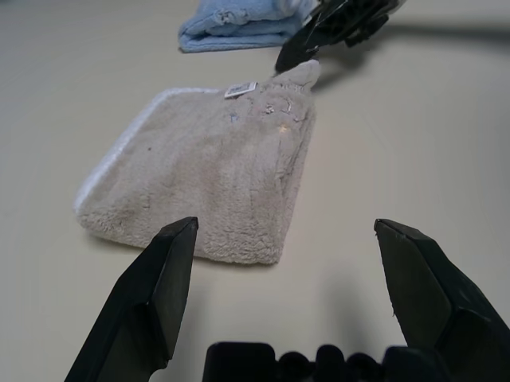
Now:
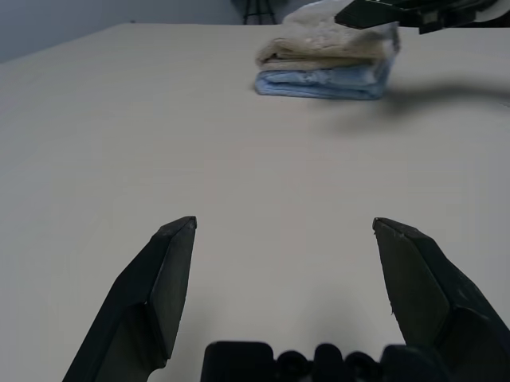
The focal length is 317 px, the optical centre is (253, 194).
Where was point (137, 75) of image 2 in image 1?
[44, 48]
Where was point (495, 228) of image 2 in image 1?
[425, 147]
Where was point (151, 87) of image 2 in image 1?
[63, 59]
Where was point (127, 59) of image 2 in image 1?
[29, 31]
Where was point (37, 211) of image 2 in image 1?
out of view
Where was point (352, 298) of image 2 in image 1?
[303, 236]
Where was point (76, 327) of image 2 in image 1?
[17, 326]
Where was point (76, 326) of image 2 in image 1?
[18, 325]
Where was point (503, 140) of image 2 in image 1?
[425, 66]
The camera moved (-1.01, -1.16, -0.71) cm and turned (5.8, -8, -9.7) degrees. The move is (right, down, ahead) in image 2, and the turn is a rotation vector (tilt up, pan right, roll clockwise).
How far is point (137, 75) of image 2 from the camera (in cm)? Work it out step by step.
Match in image 1: (44, 48)
Lens distortion: small
Corrected for the turn = (44, 48) rotated by (-5.8, 8, 9.7) degrees = (131, 68)
Shift in y = 68 - 75 = -7 px, too small to triangulate
Estimated depth ~ 62.1 cm
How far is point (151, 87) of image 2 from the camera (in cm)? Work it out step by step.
Match in image 1: (63, 59)
Lens distortion: small
Corrected for the turn = (63, 59) rotated by (-5.8, 8, 9.7) degrees = (144, 79)
Shift in y = 79 - 87 = -8 px, too small to triangulate
Estimated depth ~ 55.5 cm
